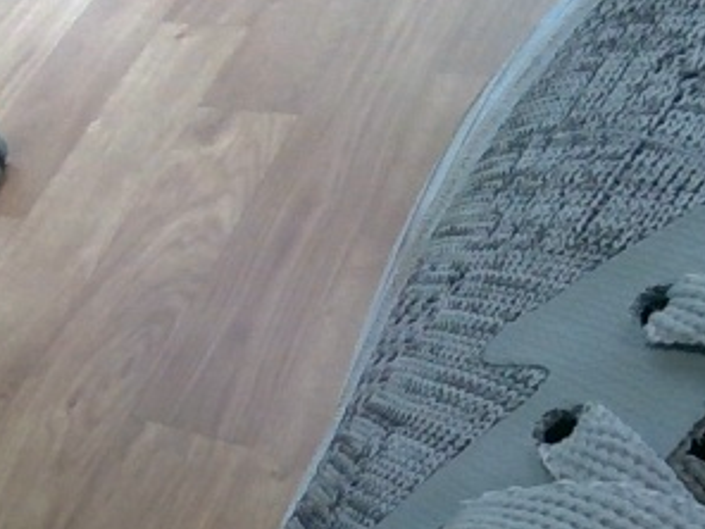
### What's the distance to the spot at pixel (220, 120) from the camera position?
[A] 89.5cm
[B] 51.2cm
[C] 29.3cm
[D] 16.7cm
[A]

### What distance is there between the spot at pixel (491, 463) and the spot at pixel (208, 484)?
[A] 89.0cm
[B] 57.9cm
[B]

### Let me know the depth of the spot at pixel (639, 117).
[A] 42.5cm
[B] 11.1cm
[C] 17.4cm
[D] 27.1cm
[B]

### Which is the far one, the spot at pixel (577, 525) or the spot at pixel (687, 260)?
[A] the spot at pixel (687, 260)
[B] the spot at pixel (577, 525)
[A]

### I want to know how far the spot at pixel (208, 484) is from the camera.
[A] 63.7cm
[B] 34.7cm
[A]

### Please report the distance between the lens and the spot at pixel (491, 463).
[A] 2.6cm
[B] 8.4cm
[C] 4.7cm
[B]

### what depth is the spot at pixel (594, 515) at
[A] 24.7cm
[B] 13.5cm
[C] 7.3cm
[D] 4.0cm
[C]

